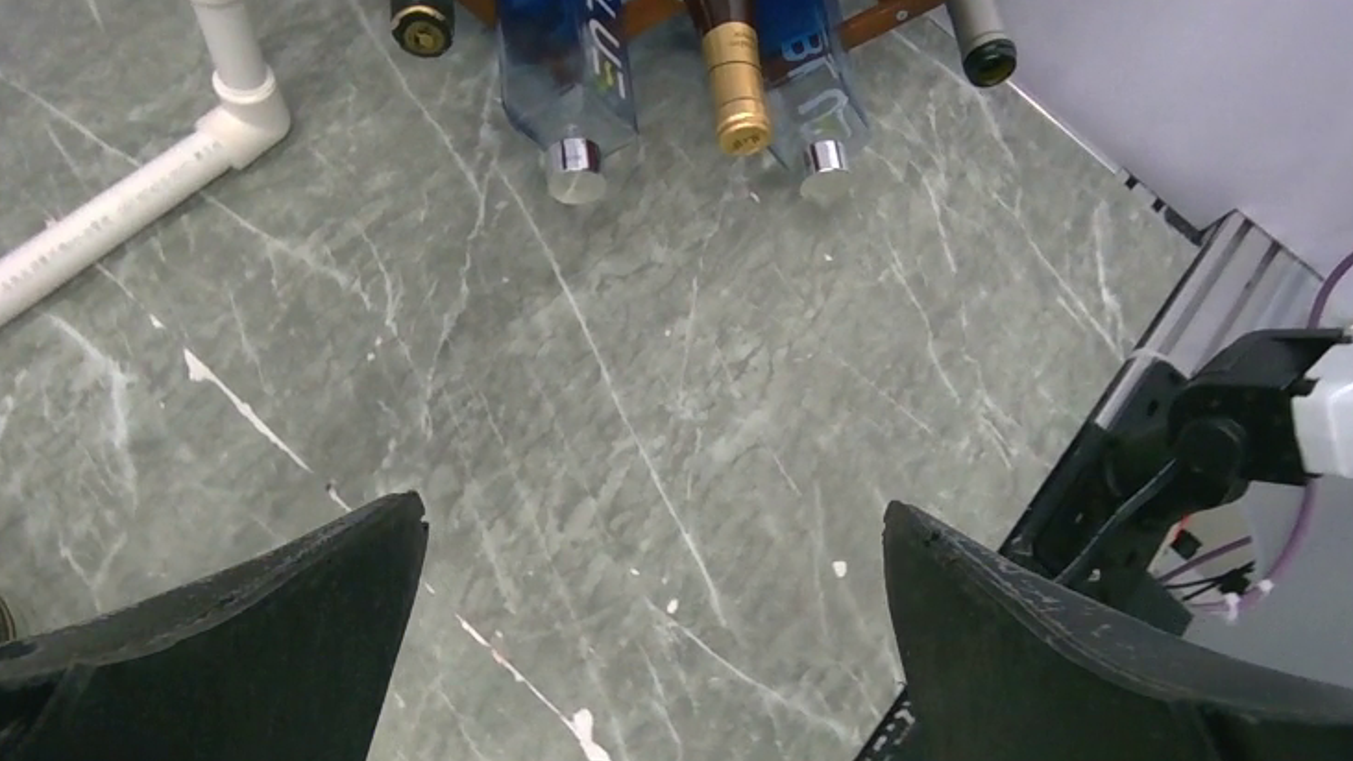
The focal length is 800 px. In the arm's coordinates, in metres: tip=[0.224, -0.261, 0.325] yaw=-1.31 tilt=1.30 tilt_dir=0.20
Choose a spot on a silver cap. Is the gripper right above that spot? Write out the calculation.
Silver cap: at (573, 178)
Going straight down, the gripper lands at: (543, 679)
Offset right in the picture ≈ -0.009 m, ignoring height (the point only appears right of the landing spot because of the viewpoint)
Offset up in the picture ≈ 0.260 m
Picture right, in the arm's axes = (cos(yaw), sin(yaw)) = (cos(-1.31), sin(-1.31)) = (0.258, -0.966)
Picture up, in the arm's axes = (-sin(yaw), cos(yaw)) = (0.966, 0.258)
Move = offset right × picture right + offset up × picture up = -0.009 × (0.258, -0.966) + 0.260 × (0.966, 0.258) = (0.249, 0.076) m
Goal = tip + move = (0.224, -0.261) + (0.249, 0.076) = (0.473, -0.185) m
Length of the move = √(0.249² + 0.076²) = 0.260 m
Lined up (within 0.02 m)? 0.260 ≥ 0.02, so no
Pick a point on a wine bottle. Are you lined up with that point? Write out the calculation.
Wine bottle: at (819, 113)
Going straight down, the gripper lands at: (543, 679)
Offset right in the picture ≈ 0.143 m
Offset up in the picture ≈ 0.346 m
Picture right, in the arm's axes = (cos(yaw), sin(yaw)) = (cos(-1.31), sin(-1.31)) = (0.258, -0.966)
Picture up, in the arm's axes = (-sin(yaw), cos(yaw)) = (0.966, 0.258)
Move = offset right × picture right + offset up × picture up = 0.143 × (0.258, -0.966) + 0.346 × (0.966, 0.258) = (0.371, -0.049) m
Goal = tip + move = (0.224, -0.261) + (0.371, -0.049) = (0.595, -0.310) m
Length of the move = √(0.371² + (-0.049)²) = 0.374 m
Lined up (within 0.02 m)? 0.374 ≥ 0.02, so no
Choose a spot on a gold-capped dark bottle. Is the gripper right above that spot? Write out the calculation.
Gold-capped dark bottle: at (422, 32)
Going straight down, the gripper lands at: (543, 679)
Offset right in the picture ≈ -0.089 m
Offset up in the picture ≈ 0.272 m
Picture right, in the arm's axes = (cos(yaw), sin(yaw)) = (cos(-1.31), sin(-1.31)) = (0.258, -0.966)
Picture up, in the arm's axes = (-sin(yaw), cos(yaw)) = (0.966, 0.258)
Move = offset right × picture right + offset up × picture up = -0.089 × (0.258, -0.966) + 0.272 × (0.966, 0.258) = (0.240, 0.156) m
Goal = tip + move = (0.224, -0.261) + (0.240, 0.156) = (0.464, -0.105) m
Length of the move = √(0.240² + 0.156²) = 0.286 m
Lined up (within 0.02 m)? 0.286 ≥ 0.02, so no
